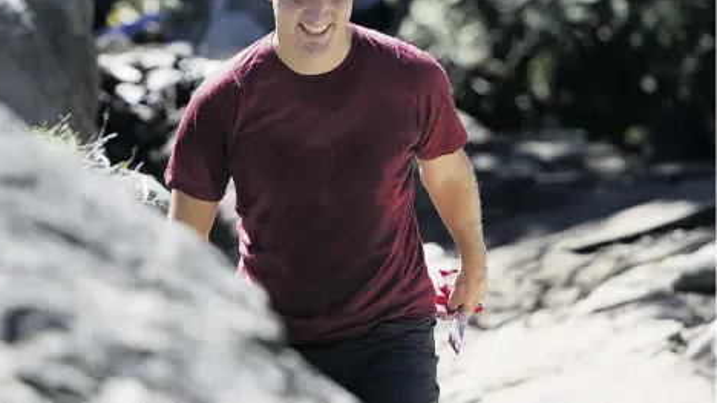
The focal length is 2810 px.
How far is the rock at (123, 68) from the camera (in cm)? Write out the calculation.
Opposite edges: (103, 53), (133, 83)
Actual size ≈ 28.6 cm
Size in pixels = √((133 − 103)² + (83 − 53)²) = 42 px
Distance = focal length × actual size ÷ size in pixels = 2810 × 28.6 ÷ 42 = 1913.5 cm
